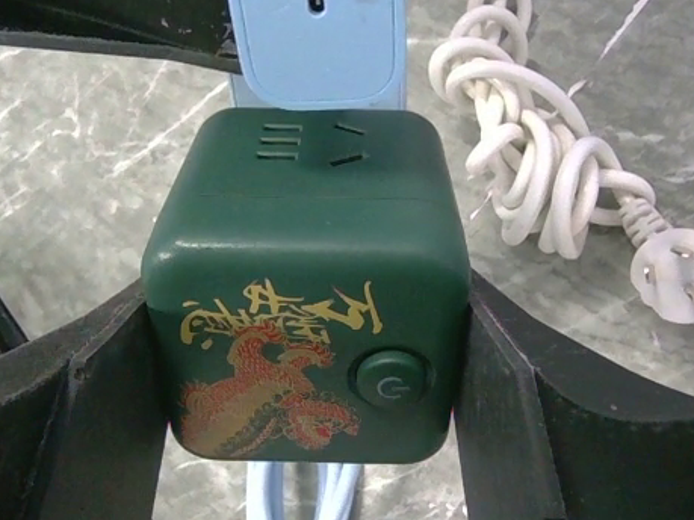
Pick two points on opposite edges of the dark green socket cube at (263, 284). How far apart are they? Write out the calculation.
Actual size ≈ 5.4 cm
Edge pixels: (144, 283), (469, 288)
Size in the image = √((469 - 144)² + (288 - 283)²) = 325 px
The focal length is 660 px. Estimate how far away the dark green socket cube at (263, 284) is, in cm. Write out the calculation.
Distance = focal length × actual size / size in the image = 660 × 5.4 / 325 = 11.0 cm
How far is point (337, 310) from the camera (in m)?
0.109
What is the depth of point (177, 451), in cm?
35.6
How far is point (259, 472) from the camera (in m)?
0.321
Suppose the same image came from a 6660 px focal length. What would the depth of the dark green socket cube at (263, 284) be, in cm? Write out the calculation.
Distance = focal length × actual size / size in the image = 6660 × 5.4 / 325 = 110.7 cm
